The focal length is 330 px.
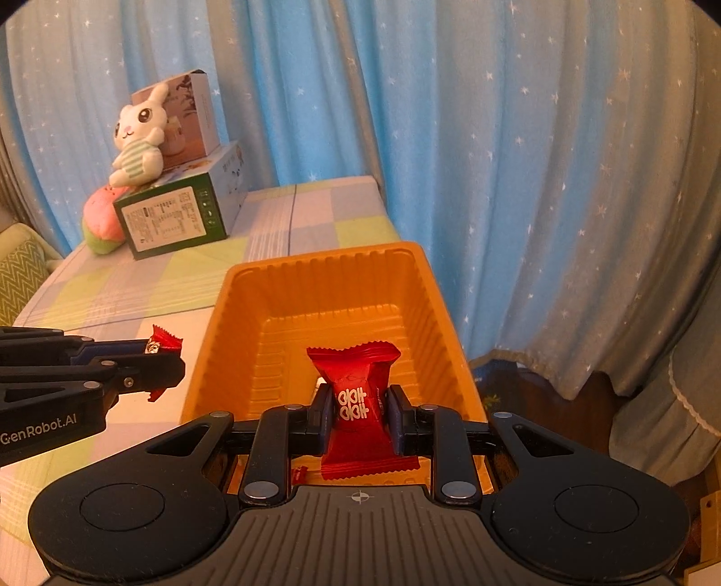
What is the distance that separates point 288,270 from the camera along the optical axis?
357 mm

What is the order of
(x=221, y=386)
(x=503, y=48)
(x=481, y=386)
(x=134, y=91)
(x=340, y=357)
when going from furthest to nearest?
(x=481, y=386) > (x=134, y=91) > (x=503, y=48) > (x=221, y=386) > (x=340, y=357)

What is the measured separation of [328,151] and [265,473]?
0.821 m

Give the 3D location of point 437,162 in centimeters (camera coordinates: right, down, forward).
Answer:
(18.6, -35.4, 73.2)

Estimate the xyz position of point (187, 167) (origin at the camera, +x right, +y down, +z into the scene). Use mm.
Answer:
(-314, -264, 518)

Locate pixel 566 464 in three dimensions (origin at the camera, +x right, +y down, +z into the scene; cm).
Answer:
(4.6, 3.4, 5.9)

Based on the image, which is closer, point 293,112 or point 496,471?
point 496,471

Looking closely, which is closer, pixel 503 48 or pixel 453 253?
pixel 503 48

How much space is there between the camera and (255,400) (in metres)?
0.300

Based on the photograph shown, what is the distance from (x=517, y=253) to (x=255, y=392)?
79.5 cm

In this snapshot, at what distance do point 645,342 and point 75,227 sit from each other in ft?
7.341

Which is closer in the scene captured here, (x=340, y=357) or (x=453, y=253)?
(x=340, y=357)

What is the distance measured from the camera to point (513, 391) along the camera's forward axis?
111.3 centimetres

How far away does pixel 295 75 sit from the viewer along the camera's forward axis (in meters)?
0.633

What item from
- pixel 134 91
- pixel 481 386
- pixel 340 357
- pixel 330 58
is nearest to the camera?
pixel 340 357

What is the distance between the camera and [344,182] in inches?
27.03

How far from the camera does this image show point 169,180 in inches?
18.63

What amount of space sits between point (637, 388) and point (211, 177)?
1454mm

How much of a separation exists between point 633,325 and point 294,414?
1255mm

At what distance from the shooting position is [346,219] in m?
0.549

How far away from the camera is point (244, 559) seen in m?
0.039

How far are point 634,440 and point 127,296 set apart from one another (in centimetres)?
138.6

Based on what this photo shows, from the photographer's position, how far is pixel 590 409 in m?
0.999
